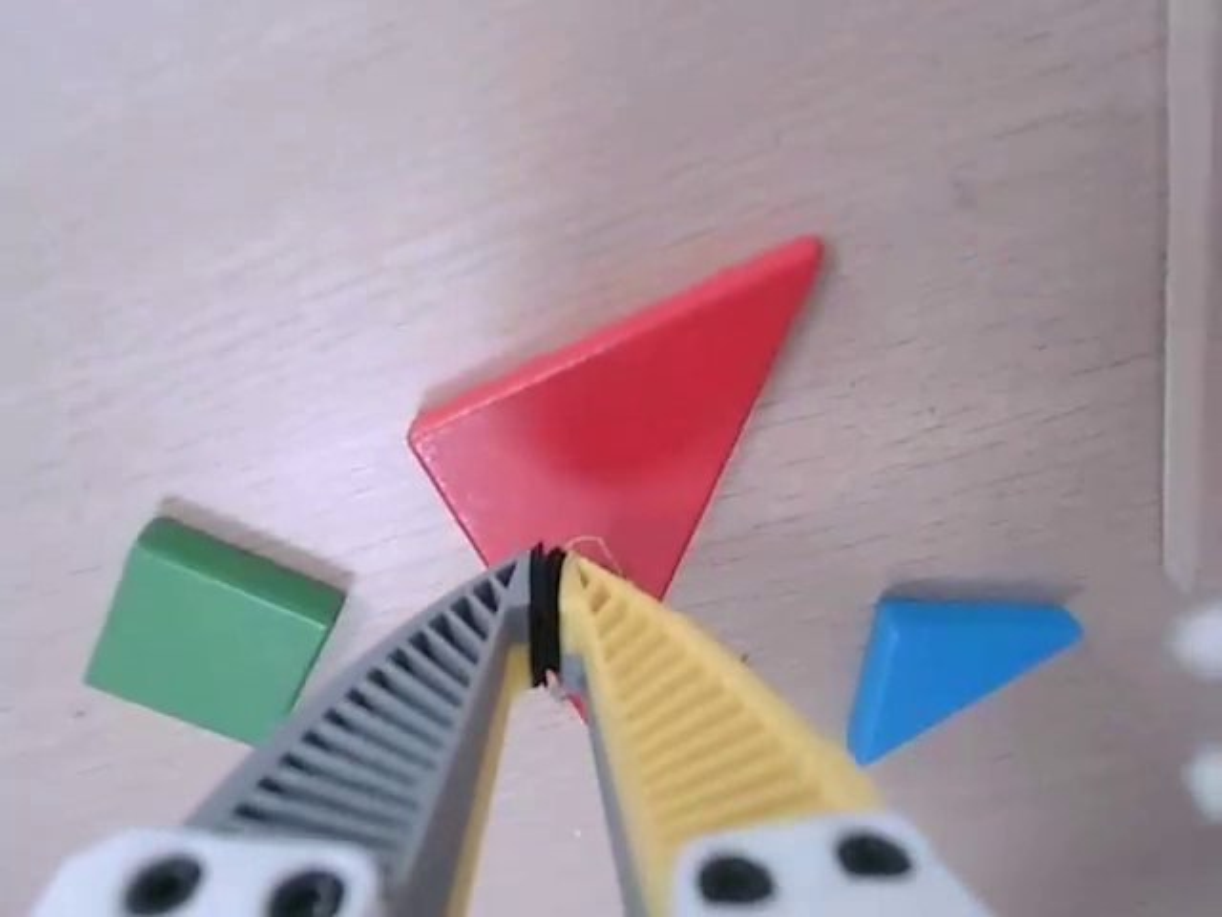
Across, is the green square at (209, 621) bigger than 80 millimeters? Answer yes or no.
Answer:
No.
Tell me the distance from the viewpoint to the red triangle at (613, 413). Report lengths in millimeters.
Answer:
Around 134 millimeters.
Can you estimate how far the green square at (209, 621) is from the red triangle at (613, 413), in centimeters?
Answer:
Around 7.9 centimeters.
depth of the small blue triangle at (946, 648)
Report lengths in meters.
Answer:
Around 0.152 meters.
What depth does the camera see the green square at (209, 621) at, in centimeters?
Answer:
Around 15.0 centimeters.
